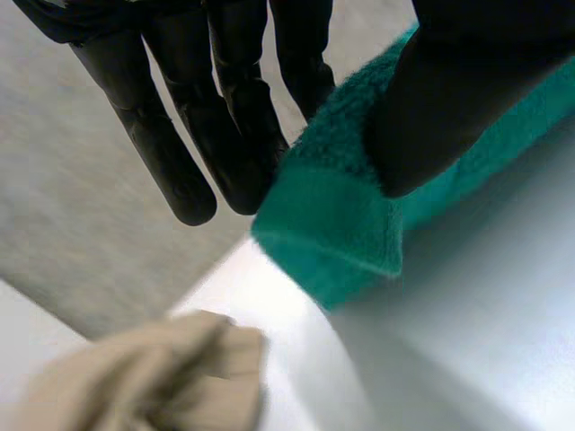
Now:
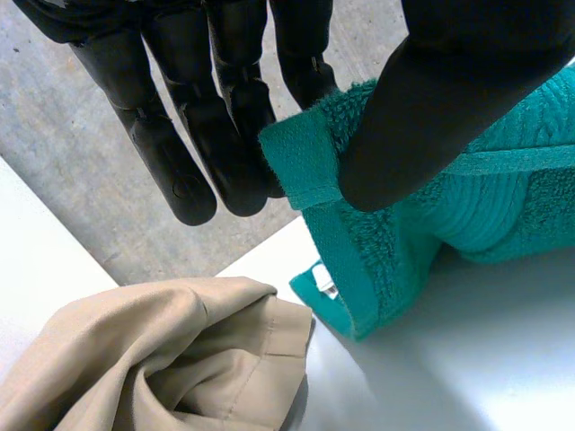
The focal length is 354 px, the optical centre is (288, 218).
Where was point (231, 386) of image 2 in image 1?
[204, 408]
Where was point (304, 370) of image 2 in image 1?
[259, 382]
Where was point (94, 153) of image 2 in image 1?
[36, 215]
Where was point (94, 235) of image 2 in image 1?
[49, 292]
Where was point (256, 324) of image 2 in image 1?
[217, 353]
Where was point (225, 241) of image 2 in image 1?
[178, 274]
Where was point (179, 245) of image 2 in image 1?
[135, 285]
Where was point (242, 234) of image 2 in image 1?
[193, 264]
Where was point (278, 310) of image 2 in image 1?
[234, 336]
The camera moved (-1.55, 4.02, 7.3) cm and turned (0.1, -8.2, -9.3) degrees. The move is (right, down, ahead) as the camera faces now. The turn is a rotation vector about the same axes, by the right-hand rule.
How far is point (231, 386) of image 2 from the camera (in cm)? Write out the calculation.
Same point in image 1: (204, 408)
Lens distortion: small
Without the rotation = (204, 408) rotated by (-0.1, 8.2, 9.3) degrees = (227, 392)
Parallax in y = 392 − 386 = 6 px, too small to triangulate
Depth ≈ 22.3 cm
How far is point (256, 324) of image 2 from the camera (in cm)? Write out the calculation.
Same point in image 1: (217, 353)
Lens distortion: small
Without the rotation = (217, 353) rotated by (-0.1, 8.2, 9.3) degrees = (248, 342)
Parallax in y = 342 − 324 = 18 px
Pixels from centre = 342 − 218 = 124 px
Depth = (focal length × move down − pixels from centre × move ahead) / parallax = (354 × 4.02 − 124 × 7.3) / 18 = (1423.08 − 905.2) / 18 = 517.88 / 18 = 28.8 cm
